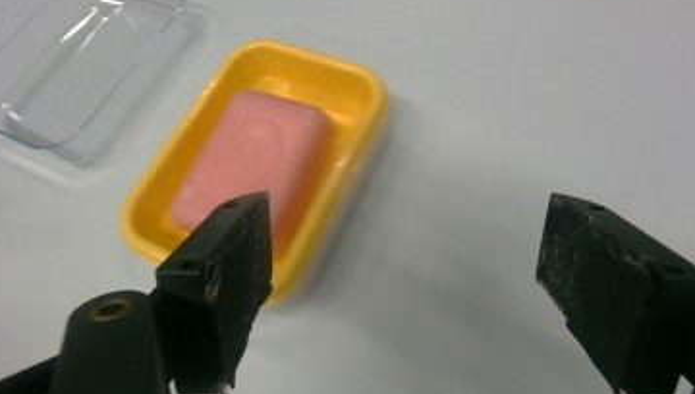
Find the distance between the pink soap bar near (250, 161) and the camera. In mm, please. 192
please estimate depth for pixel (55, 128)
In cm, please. 27.1
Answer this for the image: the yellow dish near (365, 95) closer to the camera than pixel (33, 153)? Yes
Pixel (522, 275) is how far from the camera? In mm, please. 195
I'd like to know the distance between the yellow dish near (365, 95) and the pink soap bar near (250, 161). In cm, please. 6.9
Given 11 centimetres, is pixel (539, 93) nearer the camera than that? No
